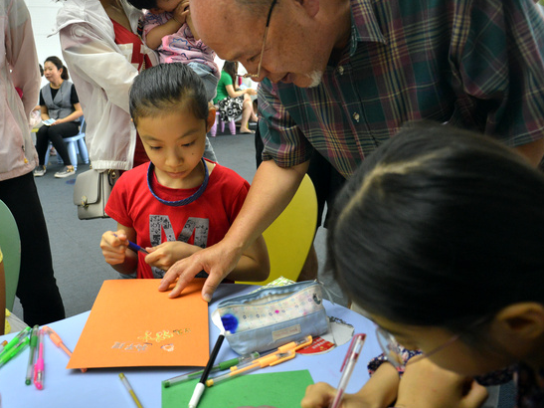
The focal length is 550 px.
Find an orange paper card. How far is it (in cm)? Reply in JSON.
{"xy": [143, 327], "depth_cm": 94.6}
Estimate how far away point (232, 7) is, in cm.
98.2
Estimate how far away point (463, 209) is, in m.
0.56
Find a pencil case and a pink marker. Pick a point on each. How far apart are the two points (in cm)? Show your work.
Pencil case: at (272, 316), depth ≈ 92.7 cm
Pink marker: at (40, 364), depth ≈ 87.0 cm
Offset in the image plane ≈ 38.0 cm
Depth offset = 92.7 - 87.0 = 5.7 cm
Straight-line distance = sqrt(offset in the image plane^2 + depth offset^2) = sqrt(38.0^2 + 5.7^2) = 38.4 cm
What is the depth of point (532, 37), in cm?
90.5
